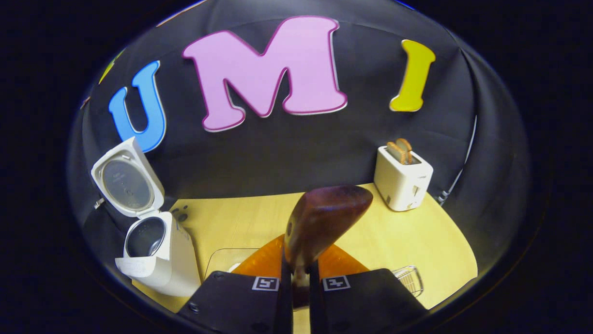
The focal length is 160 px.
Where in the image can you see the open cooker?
(170, 262)

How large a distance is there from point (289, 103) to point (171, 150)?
1.319ft

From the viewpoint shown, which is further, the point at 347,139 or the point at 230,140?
the point at 347,139

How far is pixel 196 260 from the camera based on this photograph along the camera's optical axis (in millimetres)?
309

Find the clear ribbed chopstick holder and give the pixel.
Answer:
(410, 278)

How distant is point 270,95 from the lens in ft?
1.029

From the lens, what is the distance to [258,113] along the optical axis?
13.48 inches

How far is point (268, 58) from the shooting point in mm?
253

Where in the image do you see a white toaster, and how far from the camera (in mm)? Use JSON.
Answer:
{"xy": [402, 182], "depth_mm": 354}

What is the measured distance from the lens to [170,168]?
0.436 meters

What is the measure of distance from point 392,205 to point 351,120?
316 mm

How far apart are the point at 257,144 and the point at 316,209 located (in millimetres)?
379

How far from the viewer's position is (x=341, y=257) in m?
0.092

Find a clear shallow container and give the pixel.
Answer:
[222, 259]

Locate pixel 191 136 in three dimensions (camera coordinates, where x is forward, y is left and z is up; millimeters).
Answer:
(361, 296, 98)

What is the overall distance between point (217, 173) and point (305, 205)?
489 mm

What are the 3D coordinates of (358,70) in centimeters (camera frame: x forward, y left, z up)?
(28.8, -15.2, 26.9)

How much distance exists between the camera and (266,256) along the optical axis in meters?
0.097

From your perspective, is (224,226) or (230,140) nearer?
(230,140)

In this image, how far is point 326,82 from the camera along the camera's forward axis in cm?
30.1
